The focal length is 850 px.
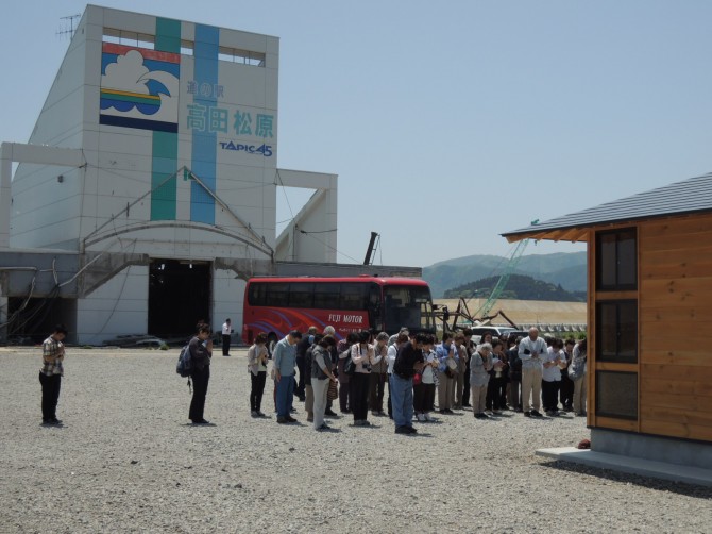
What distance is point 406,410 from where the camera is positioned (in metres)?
13.8

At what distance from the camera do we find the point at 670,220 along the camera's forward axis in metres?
10.6

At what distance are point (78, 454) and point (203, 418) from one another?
12.5 ft

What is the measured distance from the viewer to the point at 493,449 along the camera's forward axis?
1210 cm

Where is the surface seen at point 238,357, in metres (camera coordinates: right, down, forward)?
(-4.64, 3.59, 33.38)

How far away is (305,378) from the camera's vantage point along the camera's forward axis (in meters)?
16.0

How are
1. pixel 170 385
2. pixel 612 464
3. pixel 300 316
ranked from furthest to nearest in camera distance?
pixel 300 316 → pixel 170 385 → pixel 612 464

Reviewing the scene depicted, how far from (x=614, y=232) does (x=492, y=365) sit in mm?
5493

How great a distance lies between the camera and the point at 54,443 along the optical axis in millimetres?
11867

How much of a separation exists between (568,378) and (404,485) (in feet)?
30.8

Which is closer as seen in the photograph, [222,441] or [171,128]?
[222,441]

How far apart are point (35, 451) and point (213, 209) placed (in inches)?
1265

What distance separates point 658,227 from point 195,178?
111 ft

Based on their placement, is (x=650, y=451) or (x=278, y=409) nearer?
(x=650, y=451)

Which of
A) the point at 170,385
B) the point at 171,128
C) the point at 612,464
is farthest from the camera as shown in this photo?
the point at 171,128

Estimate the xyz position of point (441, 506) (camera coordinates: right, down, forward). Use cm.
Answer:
(84, 235, 830)

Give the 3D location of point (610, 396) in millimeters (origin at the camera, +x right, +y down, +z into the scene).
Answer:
(3380, 1715, 11227)

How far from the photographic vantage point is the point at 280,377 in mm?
14750

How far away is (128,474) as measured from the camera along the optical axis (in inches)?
379

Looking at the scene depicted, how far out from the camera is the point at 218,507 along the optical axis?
8141 mm

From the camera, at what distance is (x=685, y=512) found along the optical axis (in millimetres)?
8227

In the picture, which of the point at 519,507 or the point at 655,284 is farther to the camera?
the point at 655,284

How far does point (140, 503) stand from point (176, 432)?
16.1 ft
